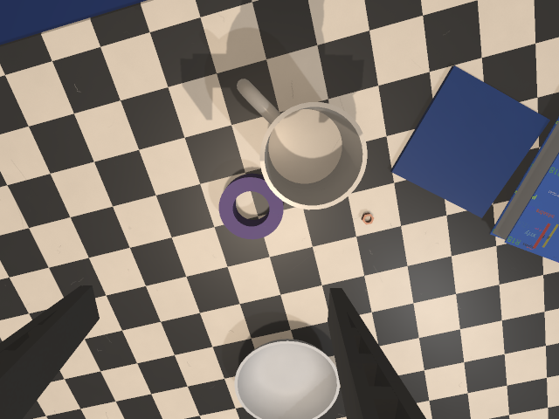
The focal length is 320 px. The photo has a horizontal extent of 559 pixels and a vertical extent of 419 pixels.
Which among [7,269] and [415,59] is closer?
[415,59]

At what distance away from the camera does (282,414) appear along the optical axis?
346 millimetres

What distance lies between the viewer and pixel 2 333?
340 millimetres

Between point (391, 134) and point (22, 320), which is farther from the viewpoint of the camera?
point (22, 320)

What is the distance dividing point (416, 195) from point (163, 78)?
24.4 centimetres

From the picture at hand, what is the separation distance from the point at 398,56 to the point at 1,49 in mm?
324

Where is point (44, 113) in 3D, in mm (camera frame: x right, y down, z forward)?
(-201, -83, 278)

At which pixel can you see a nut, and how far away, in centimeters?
(369, 221), 30.0 centimeters

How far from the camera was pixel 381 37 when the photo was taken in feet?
0.85

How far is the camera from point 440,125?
0.902 feet

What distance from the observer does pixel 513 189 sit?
29.5 cm

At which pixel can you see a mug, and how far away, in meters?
(309,151), 0.282 meters

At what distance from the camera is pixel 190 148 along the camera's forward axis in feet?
0.94

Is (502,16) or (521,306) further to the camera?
(521,306)

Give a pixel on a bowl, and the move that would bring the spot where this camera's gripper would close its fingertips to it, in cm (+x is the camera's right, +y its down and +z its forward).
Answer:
[286,381], offset (3.1, 15.4, 24.0)

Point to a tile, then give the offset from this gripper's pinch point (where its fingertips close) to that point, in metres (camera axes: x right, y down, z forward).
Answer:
[468,142], offset (0.186, -0.090, 0.168)

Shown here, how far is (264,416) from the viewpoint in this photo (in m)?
0.34

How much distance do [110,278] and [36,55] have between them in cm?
20.6

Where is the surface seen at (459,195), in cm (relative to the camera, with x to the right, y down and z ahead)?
(16.3, -1.2, 29.2)

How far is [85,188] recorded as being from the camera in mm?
296

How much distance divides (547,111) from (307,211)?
0.725ft
